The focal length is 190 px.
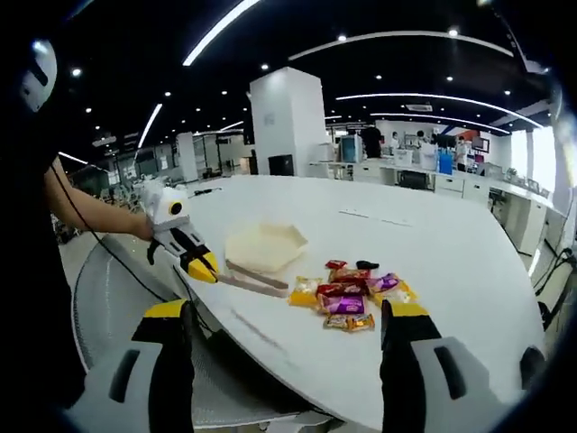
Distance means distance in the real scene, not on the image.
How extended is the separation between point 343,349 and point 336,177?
3.77 m

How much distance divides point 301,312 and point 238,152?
5638mm

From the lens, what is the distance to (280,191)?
111.8 cm

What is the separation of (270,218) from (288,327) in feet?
1.57

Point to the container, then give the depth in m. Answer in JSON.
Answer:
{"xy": [265, 244], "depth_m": 0.505}

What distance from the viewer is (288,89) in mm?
2731

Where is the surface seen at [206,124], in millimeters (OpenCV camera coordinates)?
(-2542, -3029, 5197)

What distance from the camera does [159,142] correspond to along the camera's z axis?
16.427 feet

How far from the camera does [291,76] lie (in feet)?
8.76

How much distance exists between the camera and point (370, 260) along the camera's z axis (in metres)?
0.40

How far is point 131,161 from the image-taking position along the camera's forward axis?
443.0 cm

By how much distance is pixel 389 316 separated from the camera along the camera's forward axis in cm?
8.2

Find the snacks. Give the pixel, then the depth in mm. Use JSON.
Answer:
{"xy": [346, 293], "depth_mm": 298}

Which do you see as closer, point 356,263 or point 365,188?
point 356,263

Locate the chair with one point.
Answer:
[118, 298]

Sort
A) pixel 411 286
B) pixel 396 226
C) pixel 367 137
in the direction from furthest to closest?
pixel 367 137, pixel 396 226, pixel 411 286

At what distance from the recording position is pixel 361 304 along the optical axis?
26.7 centimetres

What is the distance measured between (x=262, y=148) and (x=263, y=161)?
25.7 centimetres

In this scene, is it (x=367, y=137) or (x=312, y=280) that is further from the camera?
(x=367, y=137)

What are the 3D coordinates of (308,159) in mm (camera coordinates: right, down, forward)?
(409, -1103, 3357)
